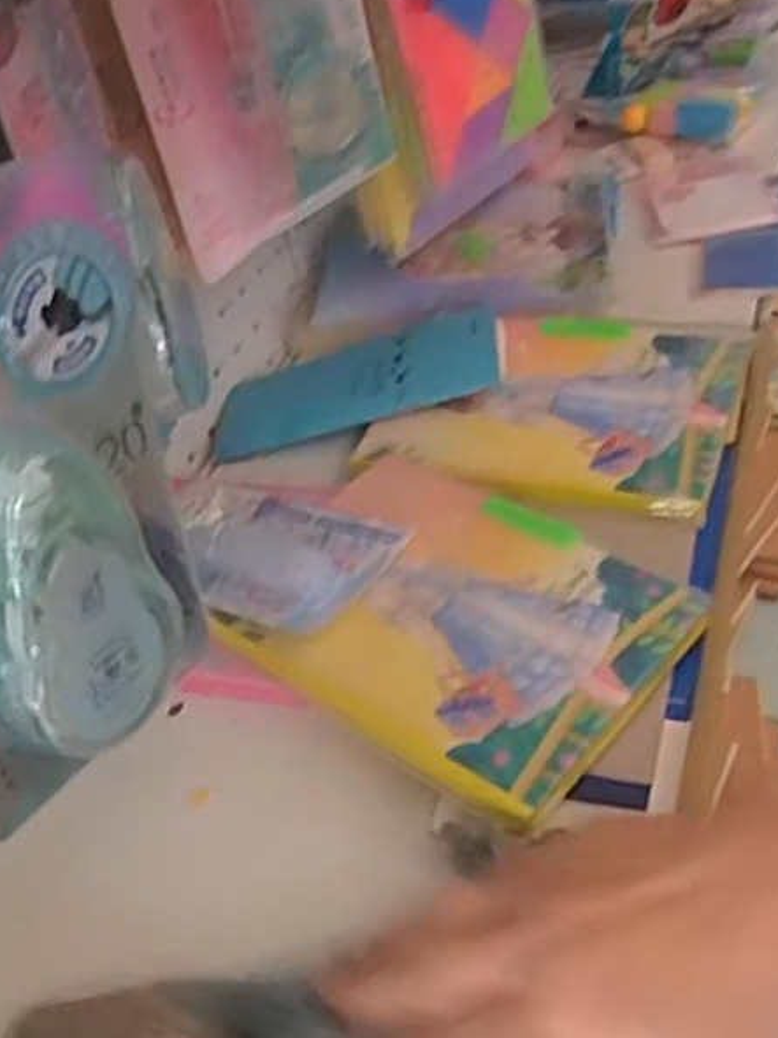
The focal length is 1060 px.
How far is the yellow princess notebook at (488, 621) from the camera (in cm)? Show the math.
Endpoints: (328, 501), (642, 710)
Real size ~ 15.7 cm
Size in pixels = sqrt((642 - 328)**2 + (710 - 501)**2) = 377 px
Depth = focal length * real size / size in pixels = 1060 * 15.7 / 377 = 44.1 cm
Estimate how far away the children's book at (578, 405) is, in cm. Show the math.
Endpoints: (366, 428), (715, 483)
Real size ~ 18.3 cm
Size in pixels = sqrt((715 - 366)**2 + (483 - 428)**2) = 353 px
Depth = focal length * real size / size in pixels = 1060 * 18.3 / 353 = 55.0 cm
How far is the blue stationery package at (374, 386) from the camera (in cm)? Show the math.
Endpoints: (214, 425), (499, 342)
Real size ~ 16.1 cm
Size in pixels = sqrt((499 - 214)**2 + (425 - 342)**2) = 297 px
Depth = focal length * real size / size in pixels = 1060 * 16.1 / 297 = 57.5 cm
